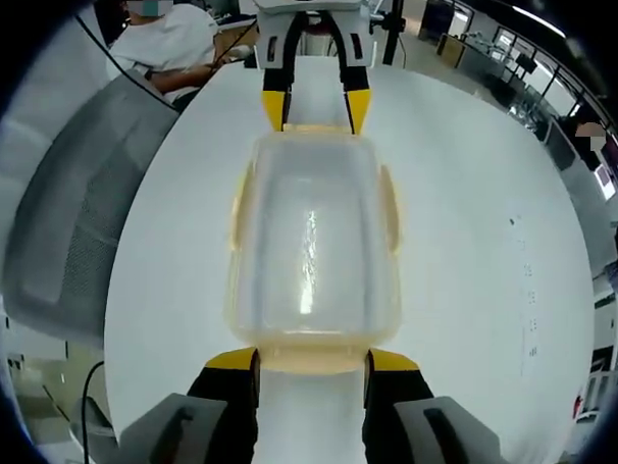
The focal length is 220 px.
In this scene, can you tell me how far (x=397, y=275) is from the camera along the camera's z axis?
0.655ft

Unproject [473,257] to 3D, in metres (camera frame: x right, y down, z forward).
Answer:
(0.203, 0.027, 0.207)

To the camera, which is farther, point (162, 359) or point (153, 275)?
point (153, 275)

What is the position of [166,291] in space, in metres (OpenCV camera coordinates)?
(-0.153, 0.061, 0.188)

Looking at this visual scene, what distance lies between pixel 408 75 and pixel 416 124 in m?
0.27

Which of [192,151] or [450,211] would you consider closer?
[450,211]

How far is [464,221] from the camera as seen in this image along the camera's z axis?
8.95 inches

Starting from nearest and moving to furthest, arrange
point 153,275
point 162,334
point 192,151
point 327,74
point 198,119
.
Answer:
point 162,334
point 153,275
point 192,151
point 198,119
point 327,74

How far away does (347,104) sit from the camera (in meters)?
0.17

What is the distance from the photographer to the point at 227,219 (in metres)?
0.22

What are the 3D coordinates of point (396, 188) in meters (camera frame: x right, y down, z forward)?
(0.106, -0.055, 0.244)

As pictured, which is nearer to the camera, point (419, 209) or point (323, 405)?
point (323, 405)

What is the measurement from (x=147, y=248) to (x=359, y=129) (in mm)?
270

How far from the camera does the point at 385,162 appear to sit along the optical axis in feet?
0.86

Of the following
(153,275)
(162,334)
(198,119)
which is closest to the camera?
(162,334)

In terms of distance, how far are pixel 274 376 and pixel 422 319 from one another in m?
0.15

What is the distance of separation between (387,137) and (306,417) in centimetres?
36.3

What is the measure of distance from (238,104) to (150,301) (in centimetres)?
34.3

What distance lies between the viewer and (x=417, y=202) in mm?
236

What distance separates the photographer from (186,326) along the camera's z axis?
17.4 centimetres

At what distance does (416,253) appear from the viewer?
20.8 cm

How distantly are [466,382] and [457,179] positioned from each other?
0.893 ft

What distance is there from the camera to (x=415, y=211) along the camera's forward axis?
231 mm
